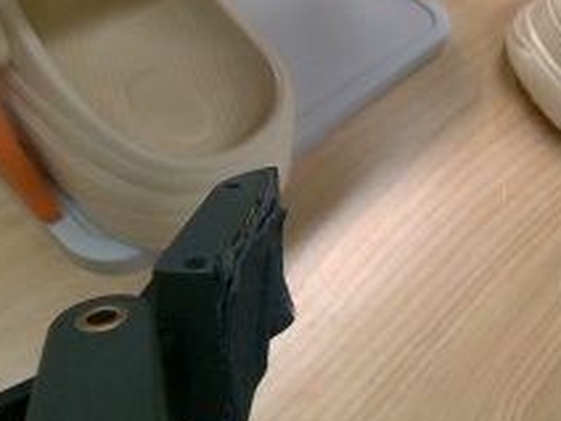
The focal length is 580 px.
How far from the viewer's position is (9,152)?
21.7 centimetres

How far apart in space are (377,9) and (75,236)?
20.2cm

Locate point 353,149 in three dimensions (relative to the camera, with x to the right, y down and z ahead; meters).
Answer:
(0.036, -0.030, 0.281)

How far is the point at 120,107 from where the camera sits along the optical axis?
0.23m

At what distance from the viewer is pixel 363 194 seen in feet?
0.88

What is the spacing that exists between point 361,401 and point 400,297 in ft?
0.15

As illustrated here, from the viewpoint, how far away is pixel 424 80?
12.26 inches

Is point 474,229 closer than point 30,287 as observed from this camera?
No

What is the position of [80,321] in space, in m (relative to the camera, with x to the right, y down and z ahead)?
(-0.024, 0.013, 0.075)

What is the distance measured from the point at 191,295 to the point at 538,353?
20.5 centimetres

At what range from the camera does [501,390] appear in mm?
224

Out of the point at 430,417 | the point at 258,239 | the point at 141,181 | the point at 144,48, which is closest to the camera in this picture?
the point at 258,239

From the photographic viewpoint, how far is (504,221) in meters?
0.27

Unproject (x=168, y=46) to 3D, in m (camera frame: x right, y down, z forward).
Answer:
(-0.044, -0.067, 0.243)

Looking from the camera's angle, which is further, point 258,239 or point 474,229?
point 474,229

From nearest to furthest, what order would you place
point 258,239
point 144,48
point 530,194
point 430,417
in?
point 258,239, point 430,417, point 144,48, point 530,194

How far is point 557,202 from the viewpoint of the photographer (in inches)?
10.88

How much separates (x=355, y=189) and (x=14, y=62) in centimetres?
14.3

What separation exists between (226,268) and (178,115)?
160 mm

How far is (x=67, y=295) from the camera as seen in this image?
0.756 feet

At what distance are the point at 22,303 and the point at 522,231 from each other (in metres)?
0.21

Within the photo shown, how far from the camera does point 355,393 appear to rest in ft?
0.72
